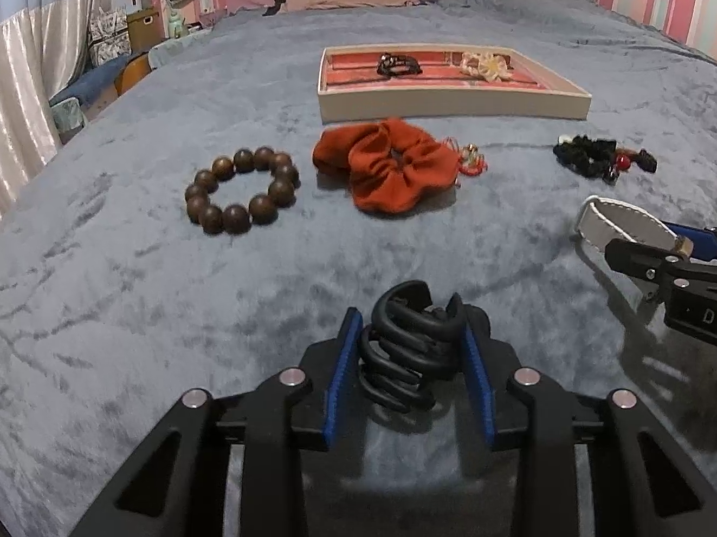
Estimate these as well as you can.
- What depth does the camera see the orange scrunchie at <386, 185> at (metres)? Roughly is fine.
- 0.21 m
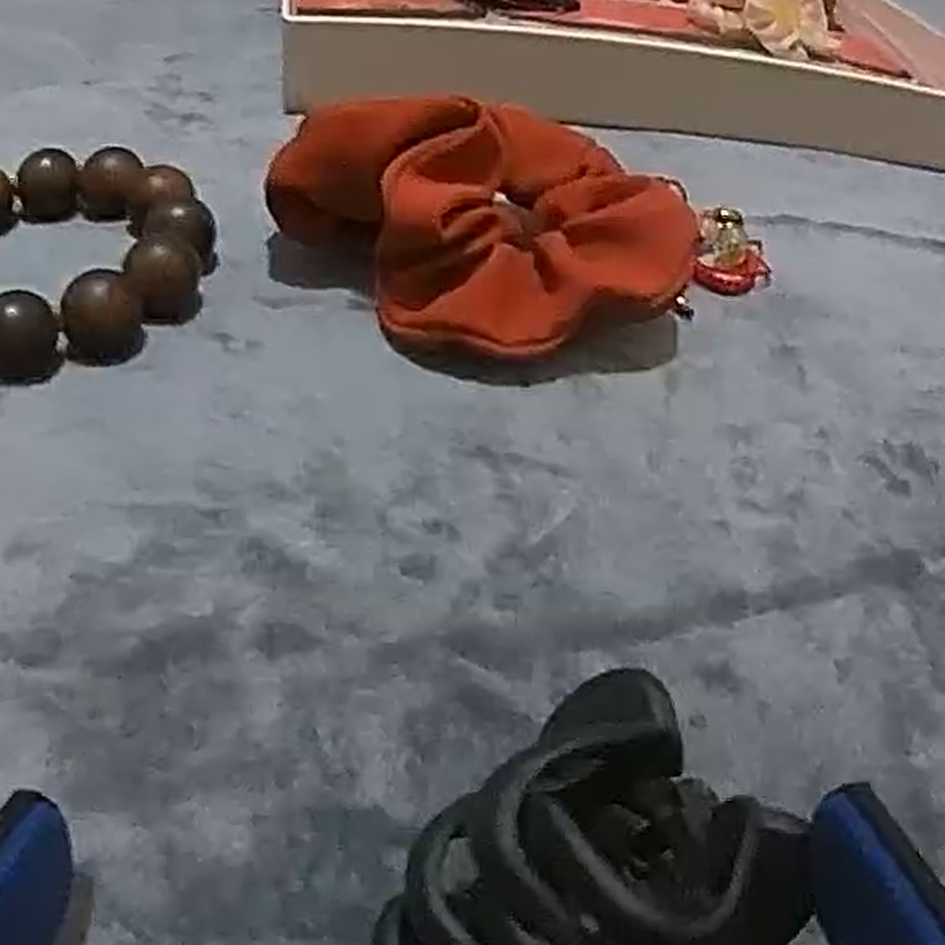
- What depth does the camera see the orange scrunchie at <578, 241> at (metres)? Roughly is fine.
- 0.22 m
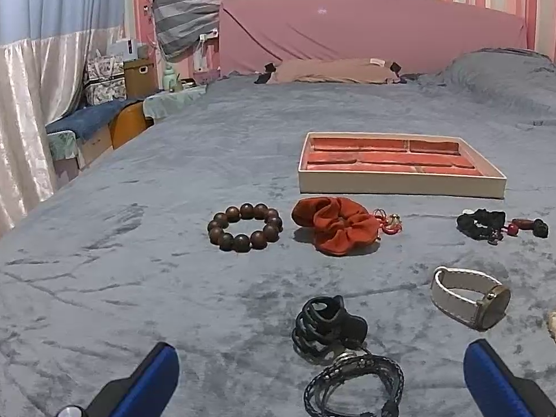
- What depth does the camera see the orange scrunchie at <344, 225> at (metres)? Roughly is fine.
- 0.39 m
